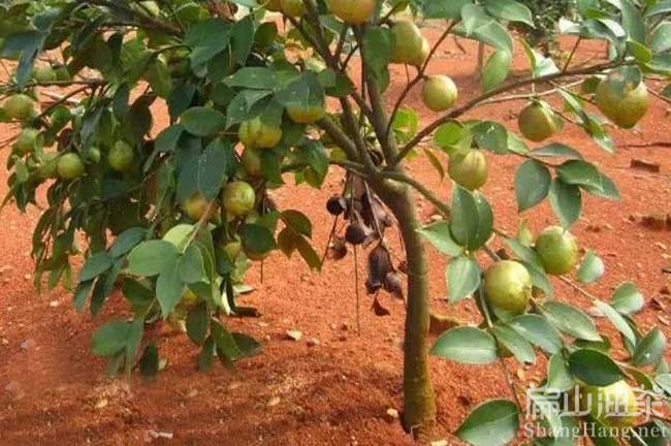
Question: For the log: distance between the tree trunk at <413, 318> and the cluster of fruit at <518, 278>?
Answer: approximately 41.0 cm

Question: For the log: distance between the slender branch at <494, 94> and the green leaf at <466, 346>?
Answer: approximately 24.7 cm

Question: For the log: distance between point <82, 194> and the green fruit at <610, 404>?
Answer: approximately 58.7 cm

